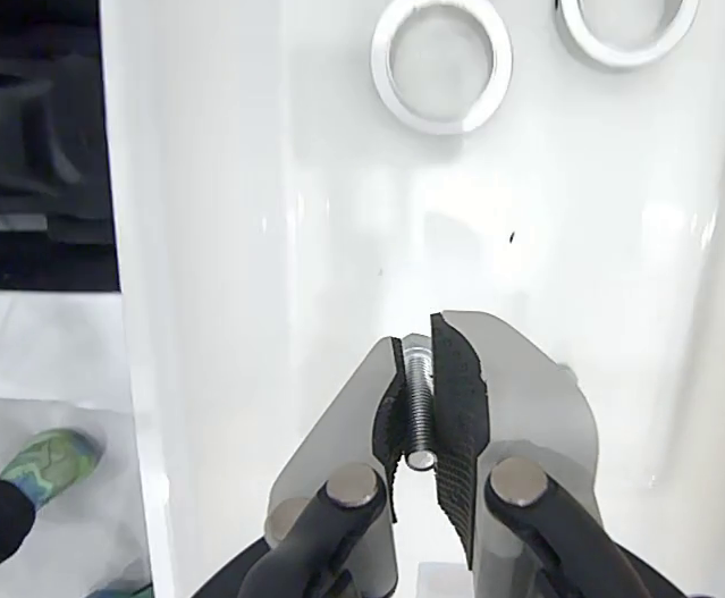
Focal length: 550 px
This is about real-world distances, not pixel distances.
Measured point to point, the point at (643, 295) and the point at (638, 190) are 4 centimeters apart.
In this image, the depth of the point at (638, 190) is roughly 20 centimeters.
Seen from the camera, the point at (60, 195) lies at a depth of 58 centimeters.
